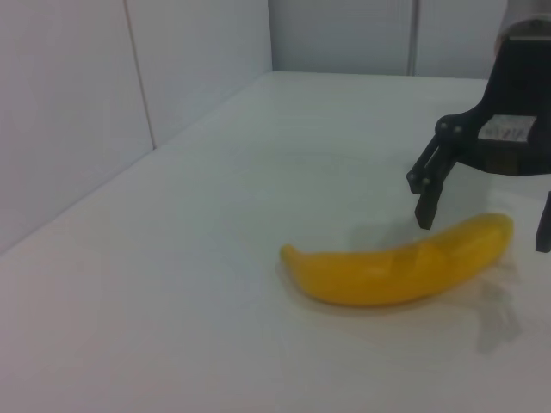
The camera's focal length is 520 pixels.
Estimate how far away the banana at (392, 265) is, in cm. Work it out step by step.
True size ≈ 15.9 cm
Opposite edges: (296, 281), (506, 248)
Apparent size = √((506 - 296)² + (281 - 248)²) = 213 px
Depth = focal length × true size / apparent size = 520 × 15.9 / 213 = 38.8 cm
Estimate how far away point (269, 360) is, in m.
0.334
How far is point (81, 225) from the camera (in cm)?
50.0
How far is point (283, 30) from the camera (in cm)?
88.4
